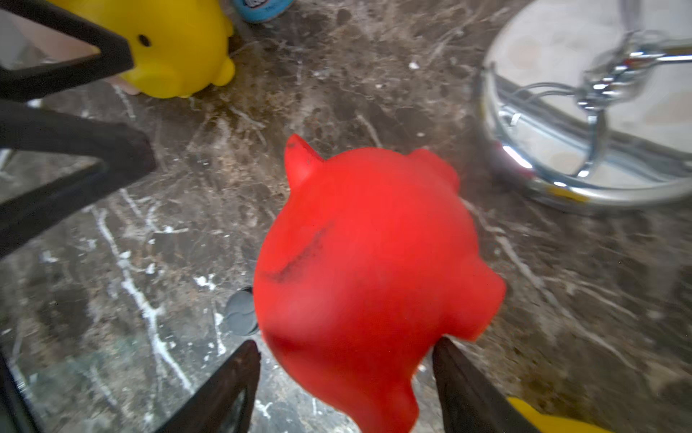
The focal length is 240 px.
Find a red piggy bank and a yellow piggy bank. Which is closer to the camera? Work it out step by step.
Red piggy bank: pixel (373, 277), depth ~ 8.3 cm
Yellow piggy bank: pixel (176, 33), depth ~ 18.4 cm
Depths: 8.3 < 18.4
Answer: red piggy bank
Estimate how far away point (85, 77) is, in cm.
14.1
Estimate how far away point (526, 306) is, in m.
0.152
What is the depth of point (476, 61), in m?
0.186
